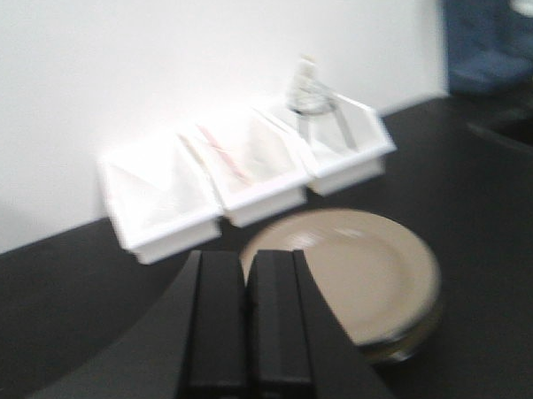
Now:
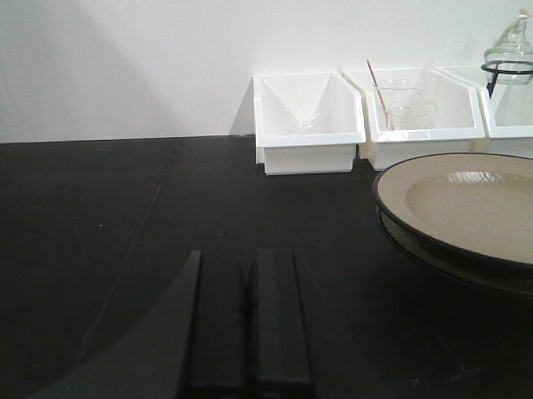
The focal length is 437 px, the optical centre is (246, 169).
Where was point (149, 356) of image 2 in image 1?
on the gripper
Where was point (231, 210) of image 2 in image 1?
[119, 326]
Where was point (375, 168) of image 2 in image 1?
[237, 225]
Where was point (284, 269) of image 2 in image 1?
on the gripper
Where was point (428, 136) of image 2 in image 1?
[268, 192]
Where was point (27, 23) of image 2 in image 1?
out of view
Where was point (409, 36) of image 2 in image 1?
[229, 92]
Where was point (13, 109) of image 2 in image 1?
out of view
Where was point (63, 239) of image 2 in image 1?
out of view
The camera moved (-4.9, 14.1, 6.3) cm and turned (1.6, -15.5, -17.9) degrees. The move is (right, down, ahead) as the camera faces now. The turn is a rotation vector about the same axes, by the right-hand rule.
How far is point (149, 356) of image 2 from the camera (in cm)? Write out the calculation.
Same point in image 1: it moves with the camera, so can't triangulate
Estimated depth ~ 7.5 cm
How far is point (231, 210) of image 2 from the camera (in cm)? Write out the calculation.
Same point in image 1: (119, 326)
Lens distortion: small
Corrected for the turn = (119, 326) rotated by (-1.6, 15.5, 17.9) degrees = (197, 304)
Shift in y = 304 - 210 = 94 px
Pixels from centre = 304 - 169 = 135 px
Depth = (focal length * move down - pixels from centre * move ahead) / shift = (437 * 14.1 - 135 * 6.3) / 94 = (6161.7 - 850.5) / 94 = 5311.2 / 94 = 56.5 cm
